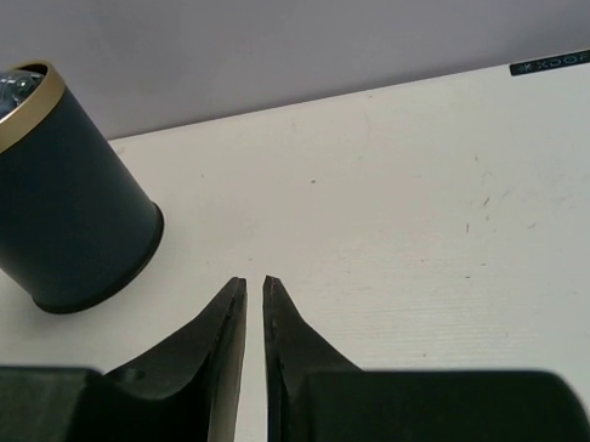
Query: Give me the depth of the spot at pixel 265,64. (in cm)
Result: 81.0 centimeters
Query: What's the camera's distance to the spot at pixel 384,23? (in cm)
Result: 72.7 centimeters
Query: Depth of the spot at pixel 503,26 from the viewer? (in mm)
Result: 701 millimeters
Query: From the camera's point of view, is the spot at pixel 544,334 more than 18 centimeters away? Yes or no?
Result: yes
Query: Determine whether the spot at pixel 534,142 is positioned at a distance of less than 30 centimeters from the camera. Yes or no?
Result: no
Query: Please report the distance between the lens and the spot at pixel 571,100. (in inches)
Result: 24.8 inches
